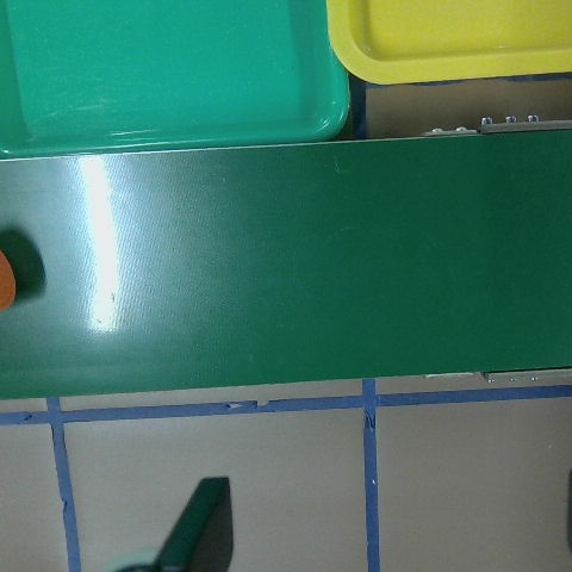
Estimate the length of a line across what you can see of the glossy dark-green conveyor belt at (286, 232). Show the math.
Physical size ~ 14.7 cm
Opposite edges: (282, 146), (295, 380)
Size in pixels = sqrt((295 - 282)**2 + (380 - 146)**2) = 234 px
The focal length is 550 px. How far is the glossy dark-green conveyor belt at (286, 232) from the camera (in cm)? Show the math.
Distance from the camera = focal length * physical size / size in pixels = 550 * 14.7 / 234 = 34.6 cm
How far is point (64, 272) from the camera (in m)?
0.344
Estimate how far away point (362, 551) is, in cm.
45.7
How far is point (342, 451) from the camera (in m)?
0.440
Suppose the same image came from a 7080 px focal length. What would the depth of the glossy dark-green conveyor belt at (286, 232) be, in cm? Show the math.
Distance from the camera = focal length * physical size / size in pixels = 7080 * 14.7 / 234 = 444.8 cm
